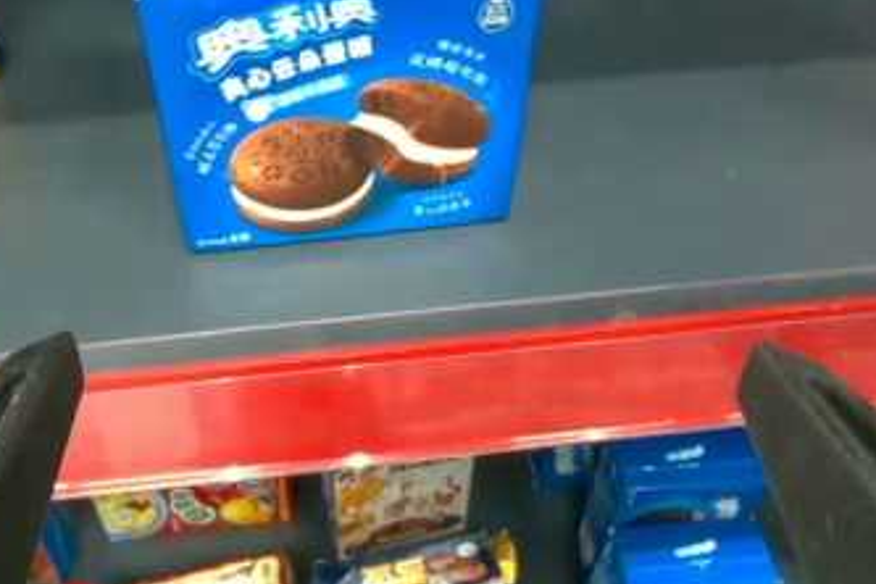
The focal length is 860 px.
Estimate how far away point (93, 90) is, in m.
0.343
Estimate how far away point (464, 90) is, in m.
0.251
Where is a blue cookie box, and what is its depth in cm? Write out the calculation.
Location: (285, 19)
Endpoints: (156, 92), (527, 92)
Size in pixels = 527 - 156 = 371 px
Actual size ~ 10.7 cm
Distance from the camera = focal length * actual size / size in pixels = 860 * 10.7 / 371 = 24.8 cm
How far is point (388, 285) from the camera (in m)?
0.273
